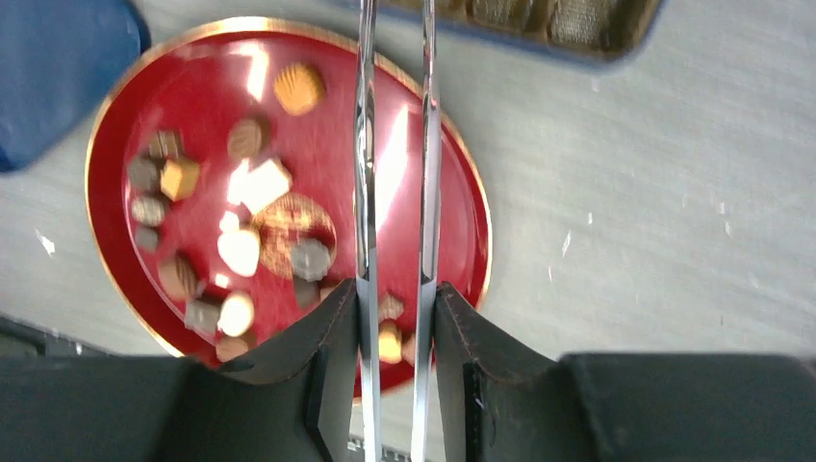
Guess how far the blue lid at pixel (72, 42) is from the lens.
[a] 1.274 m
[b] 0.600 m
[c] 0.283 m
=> c
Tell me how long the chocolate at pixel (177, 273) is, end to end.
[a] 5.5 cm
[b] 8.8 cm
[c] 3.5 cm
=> c
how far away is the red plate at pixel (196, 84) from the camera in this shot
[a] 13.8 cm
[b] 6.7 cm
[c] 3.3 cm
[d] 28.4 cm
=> d
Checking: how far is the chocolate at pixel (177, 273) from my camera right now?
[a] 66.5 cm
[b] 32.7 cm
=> b
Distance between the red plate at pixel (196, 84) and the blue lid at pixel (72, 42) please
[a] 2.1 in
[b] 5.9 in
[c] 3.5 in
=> c
